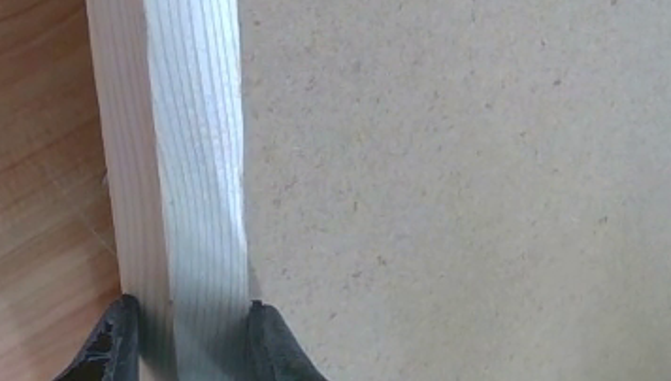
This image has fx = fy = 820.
Q: From this vantage point, how far off is the board at (558,49)? No need to be exact.
A: Roughly 0.21 m.
Q: Does the camera see the surface at (485,187) from a shorter distance than the surface at (272,34)? (Y/N)
A: N
Q: Camera distance of the surface at (183,166)? No need to be exact.
A: Approximately 0.13 m.
Q: How far apart are the surface at (485,187) and the board at (558,49) in real space, point to point? No need to be exact.
A: They're about 0.04 m apart.
Q: Say whether the surface at (227,215) is located less than 0.23 m from the camera that shot this. (Y/N)
A: Y
Q: How much is the distance from the surface at (227,215) to the surface at (272,34)? No need to be exact.
A: I'd say 0.04 m.
